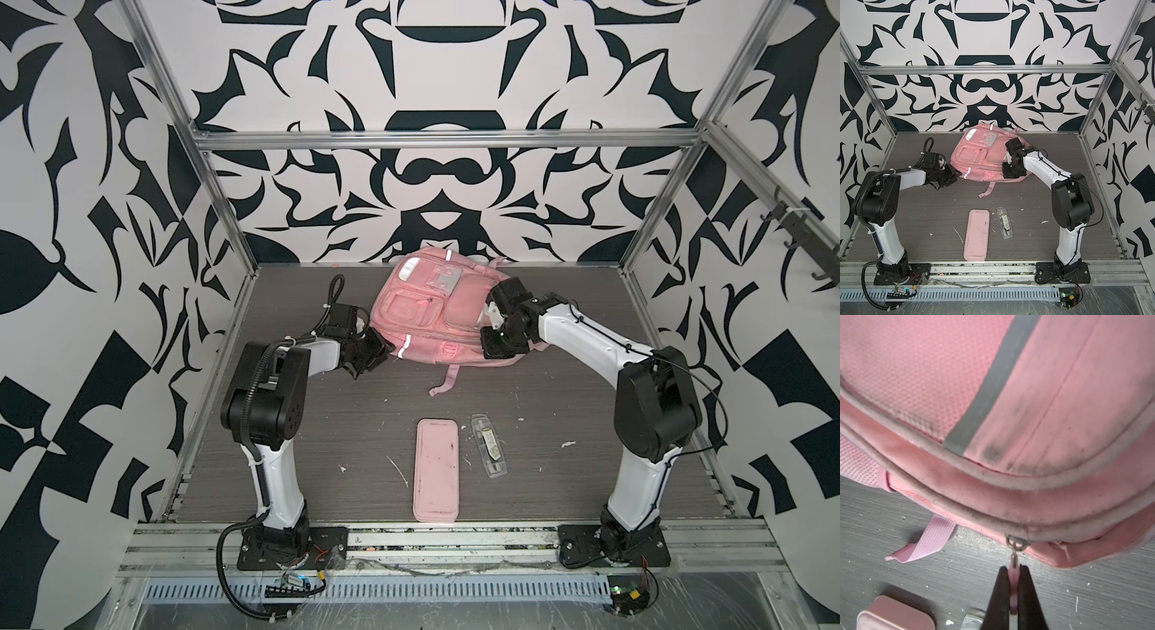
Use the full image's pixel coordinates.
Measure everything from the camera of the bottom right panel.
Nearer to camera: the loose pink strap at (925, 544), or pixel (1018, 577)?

pixel (1018, 577)

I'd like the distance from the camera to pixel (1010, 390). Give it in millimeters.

77 millimeters

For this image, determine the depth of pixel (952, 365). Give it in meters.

0.083 meters

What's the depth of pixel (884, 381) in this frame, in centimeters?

9.3 centimeters

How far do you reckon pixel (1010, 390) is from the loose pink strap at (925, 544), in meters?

0.175 meters

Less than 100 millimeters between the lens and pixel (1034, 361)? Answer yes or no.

yes

